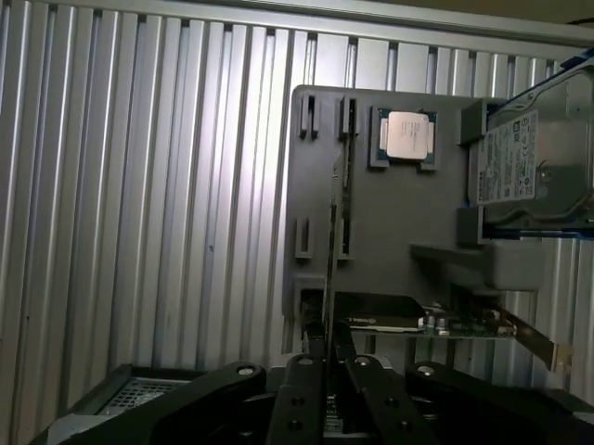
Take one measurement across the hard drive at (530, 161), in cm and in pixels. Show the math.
Physical span ~ 10.1 cm
Endpoints: (530, 89), (530, 230)
Apparent span = 230 - 89 = 141 px
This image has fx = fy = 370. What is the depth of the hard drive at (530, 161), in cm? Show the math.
Distance = focal length * physical span / apparent span = 370 * 10.1 / 141 = 26.5 cm
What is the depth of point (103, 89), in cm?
33.4
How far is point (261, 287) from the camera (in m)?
0.338
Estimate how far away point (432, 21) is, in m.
0.350
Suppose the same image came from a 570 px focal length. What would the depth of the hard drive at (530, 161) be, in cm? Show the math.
Distance = focal length * physical span / apparent span = 570 * 10.1 / 141 = 40.8 cm
